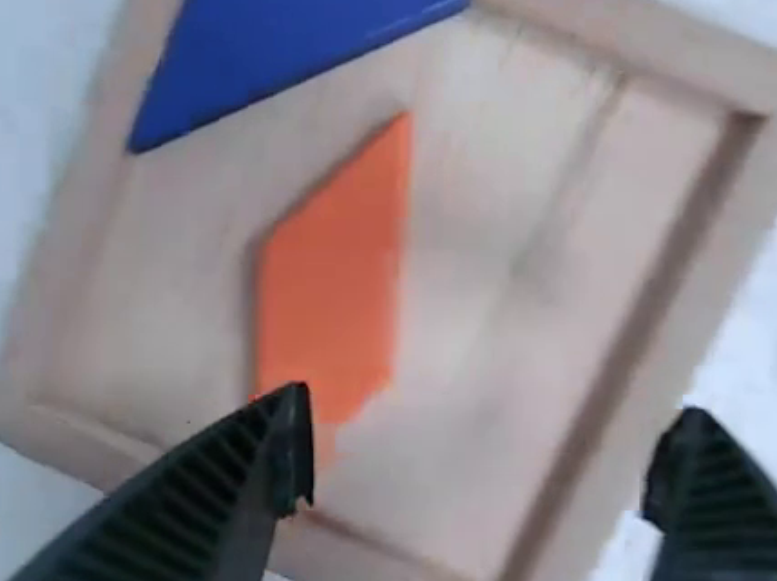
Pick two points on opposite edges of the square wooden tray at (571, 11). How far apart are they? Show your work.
Real span ≈ 13.0 cm
Edges: (88, 108), (686, 384)
Apparent span = √((686 - 88)² + (384 - 108)²) = 659 px
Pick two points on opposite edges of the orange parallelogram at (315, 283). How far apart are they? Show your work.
Real span ≈ 2.9 cm
Edges: (254, 278), (399, 291)
Apparent span = √((399 - 254)² + (291 - 278)²) = 146 px
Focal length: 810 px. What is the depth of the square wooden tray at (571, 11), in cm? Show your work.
Distance = focal length × real span / apparent span = 810 × 13.0 / 659 = 16.0 cm
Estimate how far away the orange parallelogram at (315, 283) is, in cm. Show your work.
Distance = focal length × real span / apparent span = 810 × 2.9 / 146 = 16.1 cm
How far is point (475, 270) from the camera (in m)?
0.160
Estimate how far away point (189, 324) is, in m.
0.171
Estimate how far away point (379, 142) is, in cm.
15.5
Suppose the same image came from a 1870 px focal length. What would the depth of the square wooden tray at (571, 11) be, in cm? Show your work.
Distance = focal length × real span / apparent span = 1870 × 13.0 / 659 = 36.9 cm
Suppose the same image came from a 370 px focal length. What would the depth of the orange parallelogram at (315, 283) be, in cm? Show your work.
Distance = focal length × real span / apparent span = 370 × 2.9 / 146 = 7.3 cm
